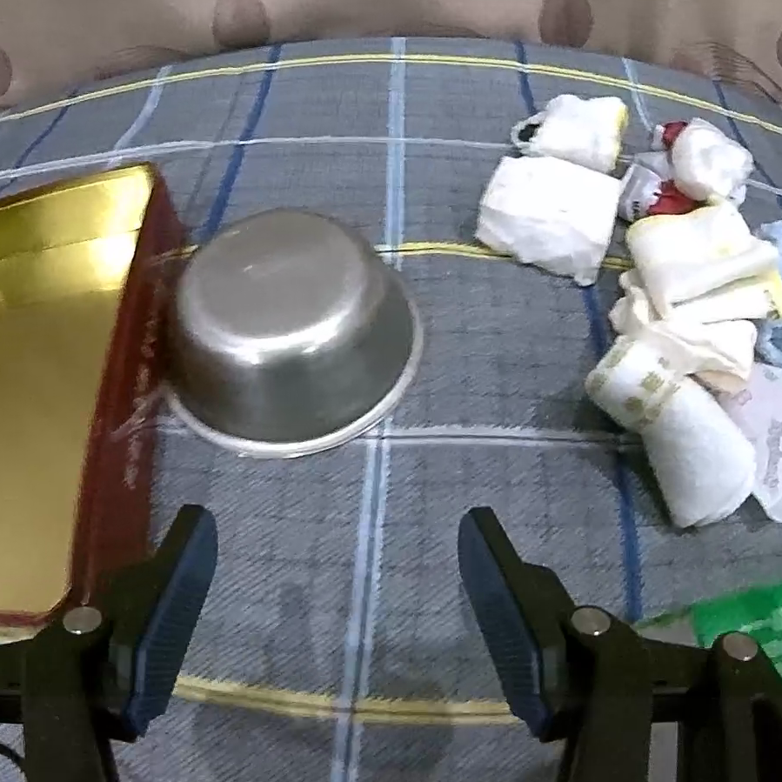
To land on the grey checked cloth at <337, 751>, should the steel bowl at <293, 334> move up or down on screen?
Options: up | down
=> down
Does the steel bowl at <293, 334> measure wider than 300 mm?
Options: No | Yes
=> No
